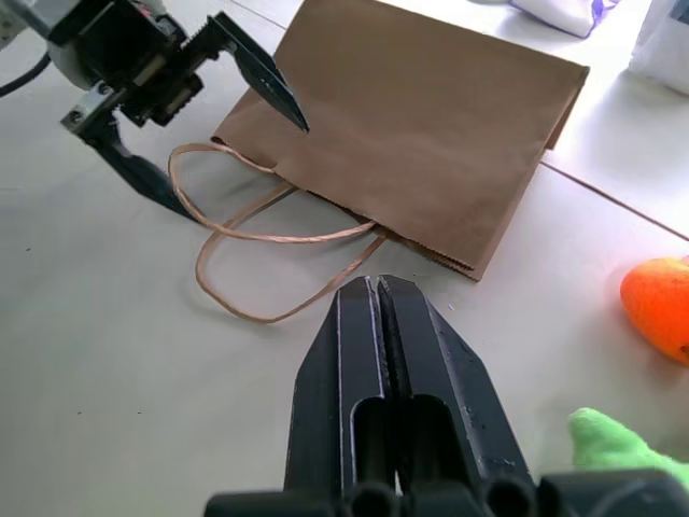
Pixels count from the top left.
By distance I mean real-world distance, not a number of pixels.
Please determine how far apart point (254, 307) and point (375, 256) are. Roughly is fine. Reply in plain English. 3 inches
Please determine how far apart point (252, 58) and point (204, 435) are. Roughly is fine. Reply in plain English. 7 inches
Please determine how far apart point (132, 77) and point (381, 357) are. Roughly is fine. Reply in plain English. 8 inches
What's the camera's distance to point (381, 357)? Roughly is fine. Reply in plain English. 3 inches, roughly.
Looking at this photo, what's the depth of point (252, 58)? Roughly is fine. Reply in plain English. It's 9 inches away.
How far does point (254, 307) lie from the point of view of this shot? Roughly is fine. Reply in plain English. Depth: 9 inches.
